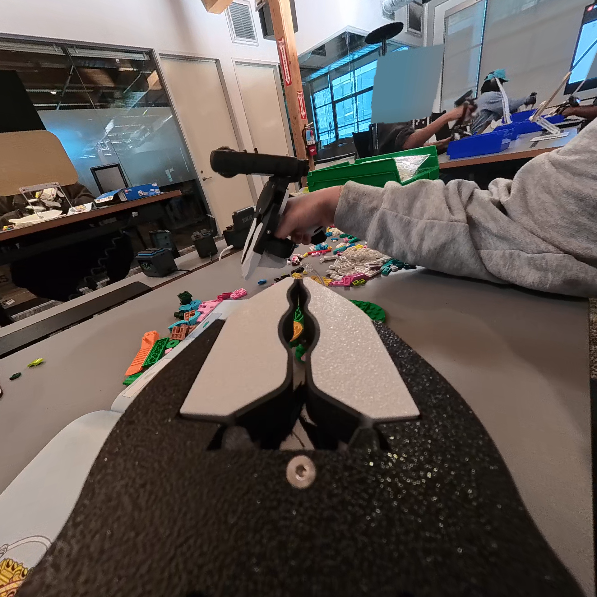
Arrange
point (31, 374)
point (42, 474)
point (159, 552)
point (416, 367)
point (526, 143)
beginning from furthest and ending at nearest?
point (526, 143)
point (31, 374)
point (42, 474)
point (416, 367)
point (159, 552)

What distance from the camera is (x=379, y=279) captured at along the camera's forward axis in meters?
0.349

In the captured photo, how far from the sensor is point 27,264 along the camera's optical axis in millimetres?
1449

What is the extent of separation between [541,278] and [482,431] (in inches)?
10.33

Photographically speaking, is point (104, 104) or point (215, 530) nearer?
point (215, 530)

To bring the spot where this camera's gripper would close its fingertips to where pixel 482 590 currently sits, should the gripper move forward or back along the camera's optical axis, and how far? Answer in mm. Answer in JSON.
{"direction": "back", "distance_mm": 107}

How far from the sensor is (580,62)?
335.0 centimetres

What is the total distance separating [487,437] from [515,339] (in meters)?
0.204

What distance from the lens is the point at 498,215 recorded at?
259mm

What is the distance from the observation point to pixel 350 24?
3750 millimetres

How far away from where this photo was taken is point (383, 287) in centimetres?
32.9

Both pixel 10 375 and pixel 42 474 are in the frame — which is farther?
pixel 10 375

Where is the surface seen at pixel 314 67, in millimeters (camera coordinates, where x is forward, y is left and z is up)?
(4844, -310, 4477)

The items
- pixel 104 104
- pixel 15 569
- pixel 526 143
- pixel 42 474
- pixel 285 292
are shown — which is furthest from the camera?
pixel 104 104

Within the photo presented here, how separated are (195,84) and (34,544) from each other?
4927mm

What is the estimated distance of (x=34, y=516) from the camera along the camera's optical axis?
0.152 m

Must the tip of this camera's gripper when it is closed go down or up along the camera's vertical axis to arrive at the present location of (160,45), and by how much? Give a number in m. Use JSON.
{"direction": "up", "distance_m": 3.206}

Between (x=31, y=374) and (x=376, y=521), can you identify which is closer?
(x=376, y=521)

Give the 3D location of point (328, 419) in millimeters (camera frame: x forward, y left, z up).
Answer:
(71, -9, -35)

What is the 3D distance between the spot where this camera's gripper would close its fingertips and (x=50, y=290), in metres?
2.196

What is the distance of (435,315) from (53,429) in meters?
0.376

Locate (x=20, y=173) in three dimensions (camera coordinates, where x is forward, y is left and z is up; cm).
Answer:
(116.1, 128.8, 57.7)

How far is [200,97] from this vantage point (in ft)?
12.140

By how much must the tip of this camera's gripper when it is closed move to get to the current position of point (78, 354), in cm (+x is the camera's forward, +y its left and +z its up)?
(18.9, 29.3, -8.4)

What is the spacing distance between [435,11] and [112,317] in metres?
7.675

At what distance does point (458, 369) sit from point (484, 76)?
716.4 cm

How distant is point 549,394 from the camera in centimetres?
16.5
